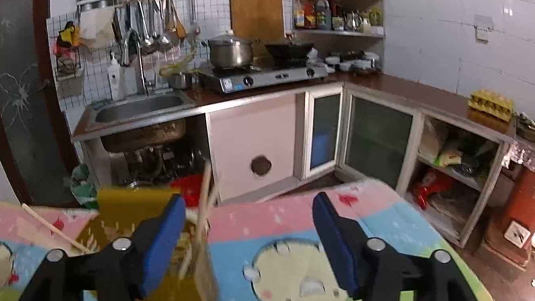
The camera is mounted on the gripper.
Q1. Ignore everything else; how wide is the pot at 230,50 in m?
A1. 0.25 metres

